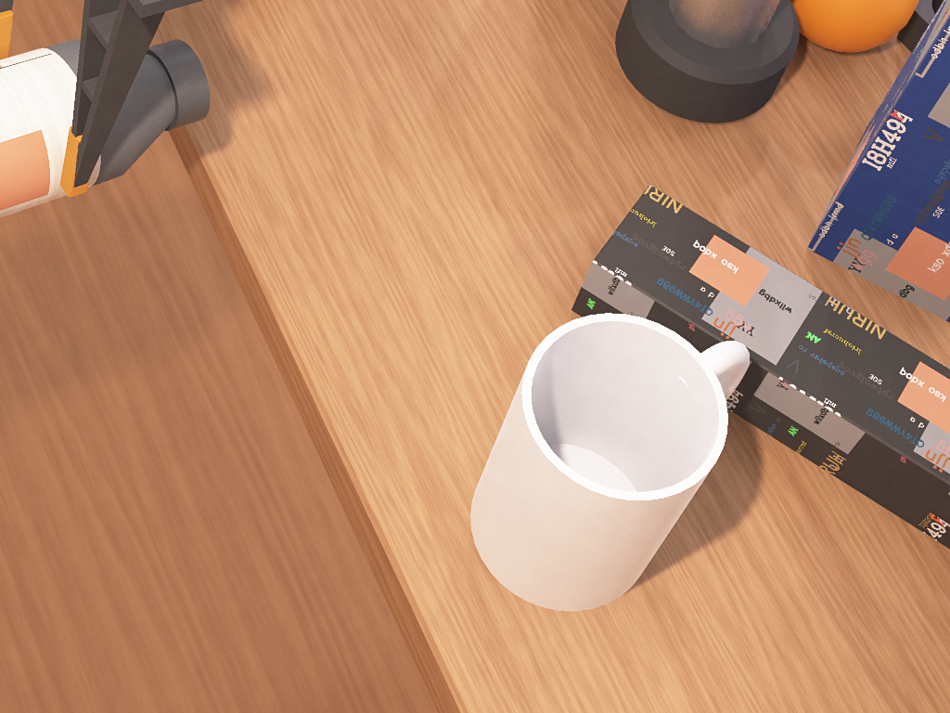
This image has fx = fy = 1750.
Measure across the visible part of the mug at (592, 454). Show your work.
Real size ~ 6.8 cm
Opposite edges: (505, 418), (692, 496)
Apparent size = sqrt((692 - 505)**2 + (496 - 418)**2) = 203 px
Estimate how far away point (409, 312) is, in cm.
69.3
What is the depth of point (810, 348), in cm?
67.3
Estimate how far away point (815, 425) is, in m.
0.673
